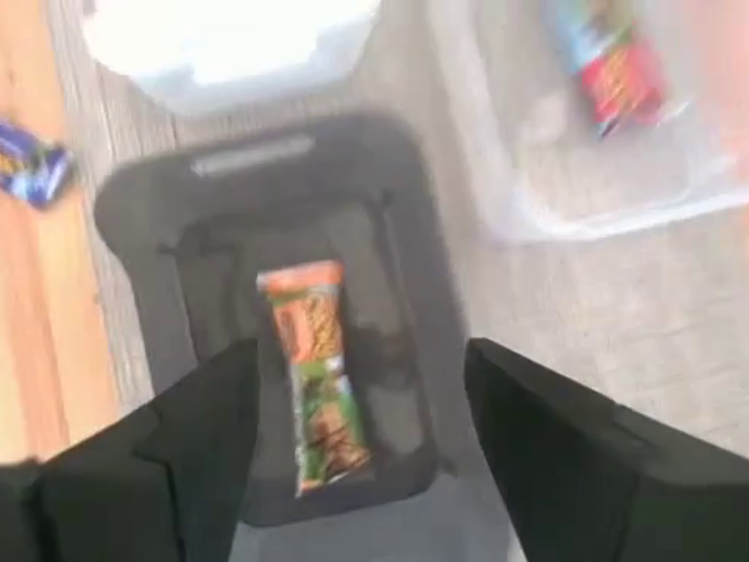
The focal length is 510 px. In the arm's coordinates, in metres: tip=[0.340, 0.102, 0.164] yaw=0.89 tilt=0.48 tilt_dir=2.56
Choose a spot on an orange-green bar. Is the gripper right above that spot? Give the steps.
Orange-green bar: pixel (315, 392)
Spot straight below the gripper: (344, 351)
Error right in the picture: about -0.015 m
Error up in the picture: about -0.021 m
Picture right, in the arm's axes = (cos(yaw), sin(yaw)) = (cos(0.89), sin(0.89)) = (0.629, 0.777)
Picture up, in the arm's axes = (-sin(yaw), cos(yaw)) = (-0.777, 0.629)
Move = error right * picture right + error up * picture up = -0.015 * (0.629, 0.777) + (-0.021) * (-0.777, 0.629) = (0.007, -0.025) m
New position = tip + move = (0.340, 0.102) + (0.007, -0.025) = (0.347, 0.077) m
Distance to move = sqrt(0.007^2 + (-0.025)^2) = 0.026 m
Lined up (within 0.02 m)? 0.026 >= 0.02, so no
